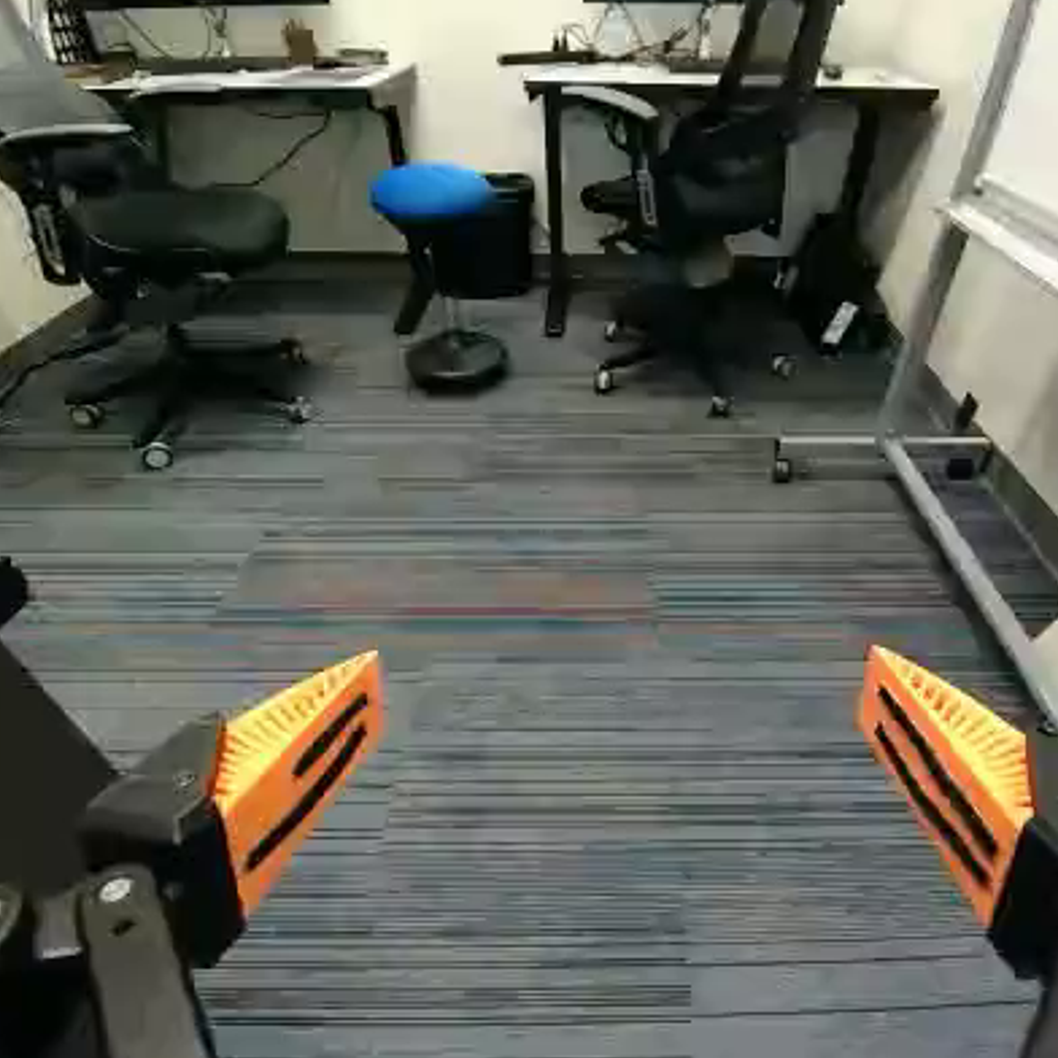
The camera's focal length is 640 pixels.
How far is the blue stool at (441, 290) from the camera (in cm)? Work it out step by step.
True size ≈ 60.5 cm
Edge pixels: (433, 162), (448, 391)
Size in pixels = √((448 − 433)² + (391 − 162)²) = 229 px
Distance from the camera = focal length × true size ÷ size in pixels = 640 × 60.5 ÷ 229 = 169.1 cm
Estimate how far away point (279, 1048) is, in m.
0.774
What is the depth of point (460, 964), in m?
0.848
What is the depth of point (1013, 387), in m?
1.559
